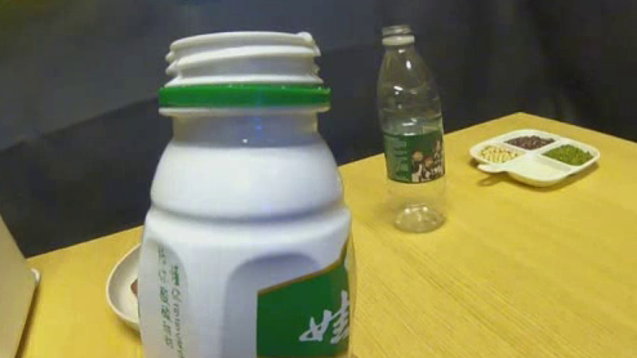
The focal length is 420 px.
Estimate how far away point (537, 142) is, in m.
0.548
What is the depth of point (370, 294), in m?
0.317
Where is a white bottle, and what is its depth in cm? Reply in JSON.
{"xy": [246, 246], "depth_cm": 8.2}
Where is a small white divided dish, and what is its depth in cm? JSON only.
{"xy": [534, 169], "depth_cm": 46.3}
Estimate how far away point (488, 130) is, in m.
0.664
